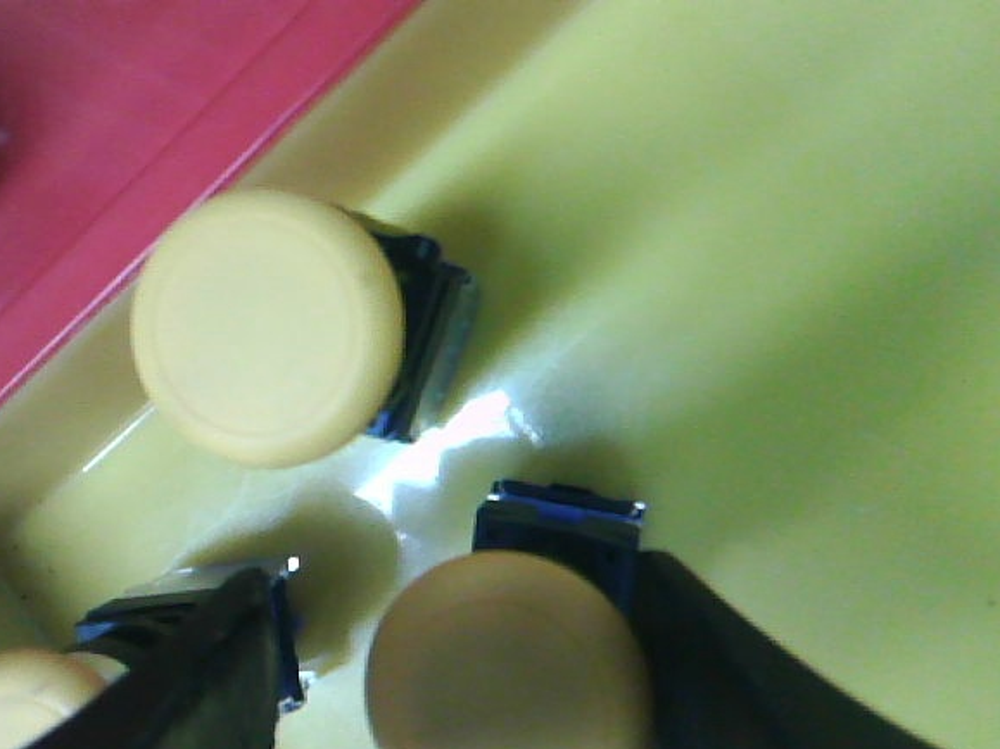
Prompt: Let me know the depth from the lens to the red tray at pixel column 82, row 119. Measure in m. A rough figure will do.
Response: Maybe 0.20 m.

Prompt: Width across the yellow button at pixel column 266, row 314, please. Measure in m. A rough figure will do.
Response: Probably around 0.04 m.

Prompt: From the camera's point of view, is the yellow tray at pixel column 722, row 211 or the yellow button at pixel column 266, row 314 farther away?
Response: Looks like the yellow tray.

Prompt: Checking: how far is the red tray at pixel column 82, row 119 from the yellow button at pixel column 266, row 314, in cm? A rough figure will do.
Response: It's about 12 cm.

